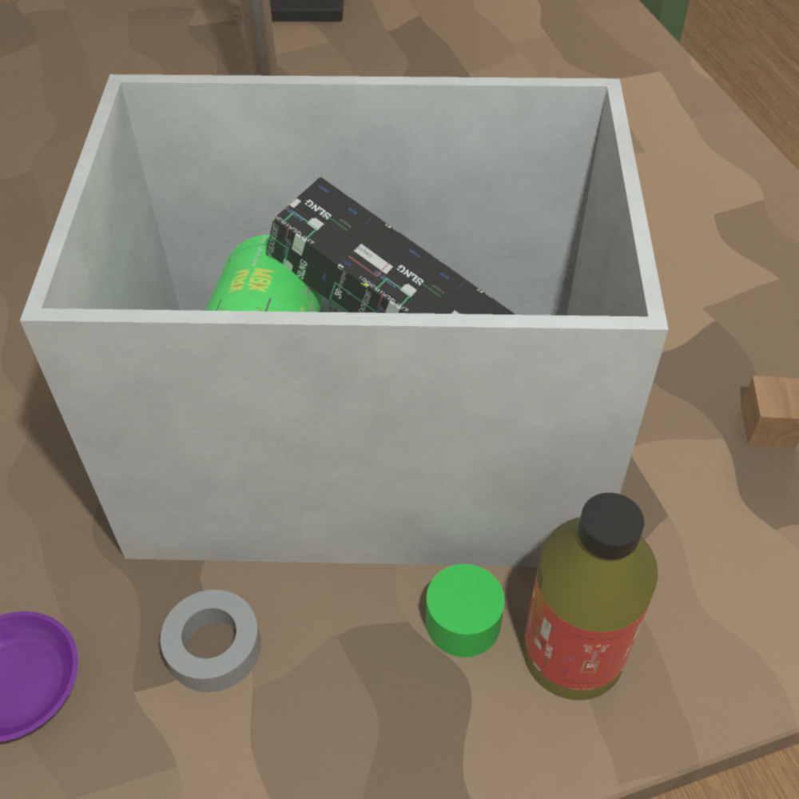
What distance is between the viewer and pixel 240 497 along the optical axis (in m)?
0.575

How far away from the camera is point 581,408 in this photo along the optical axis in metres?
0.503

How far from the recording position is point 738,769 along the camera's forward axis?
1.226 meters

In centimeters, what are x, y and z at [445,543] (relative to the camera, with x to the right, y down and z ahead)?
(2.8, 8.8, 60.9)

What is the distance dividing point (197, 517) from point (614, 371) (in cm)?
26.4

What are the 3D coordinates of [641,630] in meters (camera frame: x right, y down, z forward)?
(0.146, 0.139, 0.601)

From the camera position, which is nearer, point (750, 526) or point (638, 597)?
point (638, 597)

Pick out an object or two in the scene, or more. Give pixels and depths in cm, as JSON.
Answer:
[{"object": "bottle", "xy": [590, 598], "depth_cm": 49.1}, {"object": "block", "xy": [772, 411], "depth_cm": 66.4}]

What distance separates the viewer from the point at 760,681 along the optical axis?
580 millimetres

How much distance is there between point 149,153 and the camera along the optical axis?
62.3 cm

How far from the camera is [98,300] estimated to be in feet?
1.806

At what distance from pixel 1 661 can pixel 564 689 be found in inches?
12.97

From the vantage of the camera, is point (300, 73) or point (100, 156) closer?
point (100, 156)

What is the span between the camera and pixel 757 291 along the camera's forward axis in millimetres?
780

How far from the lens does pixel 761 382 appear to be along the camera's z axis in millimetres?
680

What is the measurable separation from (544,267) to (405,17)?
0.471 m

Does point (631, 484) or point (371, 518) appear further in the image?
point (631, 484)

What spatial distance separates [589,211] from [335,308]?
174mm
